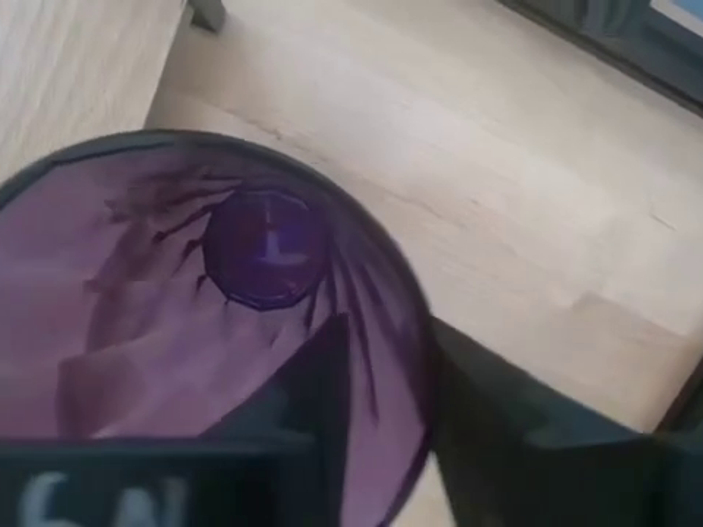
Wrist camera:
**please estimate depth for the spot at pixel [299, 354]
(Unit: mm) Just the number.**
82

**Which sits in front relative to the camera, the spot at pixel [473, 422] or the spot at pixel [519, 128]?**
spot at pixel [473, 422]

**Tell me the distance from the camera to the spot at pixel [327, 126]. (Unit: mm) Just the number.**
227

